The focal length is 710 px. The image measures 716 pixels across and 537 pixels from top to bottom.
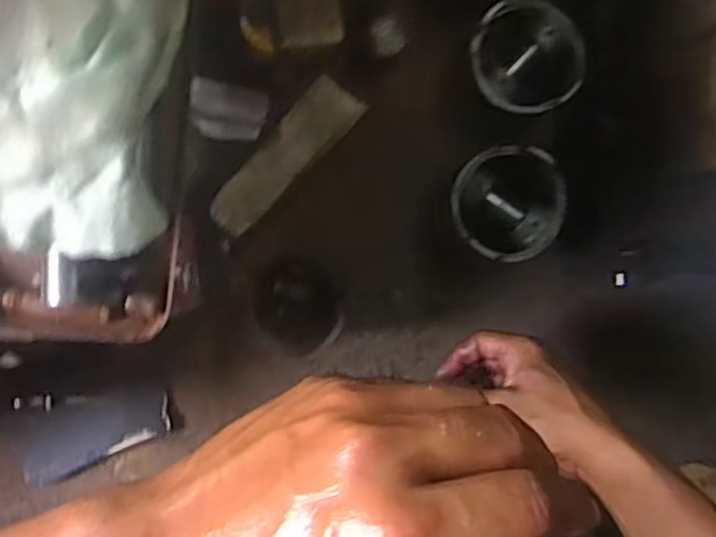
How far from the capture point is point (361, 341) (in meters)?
0.66

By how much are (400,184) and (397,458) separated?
1.604 ft

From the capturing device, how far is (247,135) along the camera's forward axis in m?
0.62

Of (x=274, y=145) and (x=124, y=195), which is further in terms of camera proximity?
(x=274, y=145)

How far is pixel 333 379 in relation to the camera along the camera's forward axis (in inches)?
8.98

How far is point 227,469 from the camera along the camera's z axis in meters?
0.21

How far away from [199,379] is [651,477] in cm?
37.7

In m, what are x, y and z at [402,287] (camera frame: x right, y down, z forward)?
(0.042, 0.017, 0.668)

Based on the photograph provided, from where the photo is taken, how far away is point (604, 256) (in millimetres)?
656

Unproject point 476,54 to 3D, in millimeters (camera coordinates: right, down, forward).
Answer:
(97, -175, 585)

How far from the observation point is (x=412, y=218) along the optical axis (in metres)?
0.66

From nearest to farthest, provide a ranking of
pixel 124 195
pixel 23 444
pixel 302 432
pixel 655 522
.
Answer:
pixel 302 432, pixel 124 195, pixel 655 522, pixel 23 444

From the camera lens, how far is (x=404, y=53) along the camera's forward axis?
0.63 m

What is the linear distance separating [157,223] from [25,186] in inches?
1.69

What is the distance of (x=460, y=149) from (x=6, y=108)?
47.5cm

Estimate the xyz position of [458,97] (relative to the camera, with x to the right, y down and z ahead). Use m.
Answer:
(0.090, -0.153, 0.637)

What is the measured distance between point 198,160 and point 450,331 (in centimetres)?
27.2

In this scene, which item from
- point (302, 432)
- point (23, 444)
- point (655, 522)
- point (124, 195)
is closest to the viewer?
point (302, 432)

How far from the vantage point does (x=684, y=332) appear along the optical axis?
64.9cm

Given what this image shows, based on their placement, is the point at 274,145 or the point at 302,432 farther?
the point at 274,145

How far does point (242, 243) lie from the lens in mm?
637

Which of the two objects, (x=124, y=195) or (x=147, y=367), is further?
(x=147, y=367)
